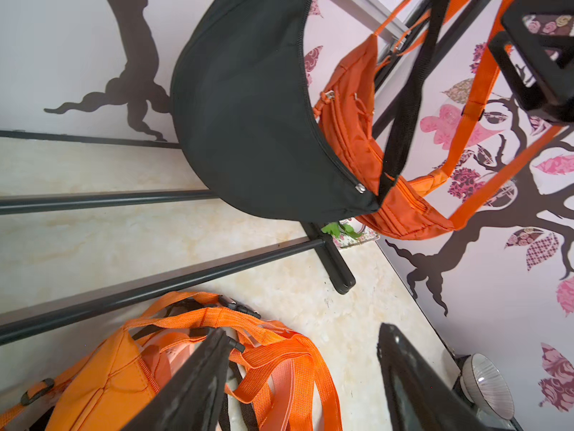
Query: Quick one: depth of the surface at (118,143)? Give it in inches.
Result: 19.7 inches
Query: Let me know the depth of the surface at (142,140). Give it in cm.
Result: 55.3 centimeters
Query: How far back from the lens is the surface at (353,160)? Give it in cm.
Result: 30.0 centimeters
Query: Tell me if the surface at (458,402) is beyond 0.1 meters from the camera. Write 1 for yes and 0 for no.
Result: 0
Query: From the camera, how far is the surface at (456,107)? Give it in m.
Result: 0.598 meters
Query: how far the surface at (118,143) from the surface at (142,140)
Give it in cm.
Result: 5.8 centimeters
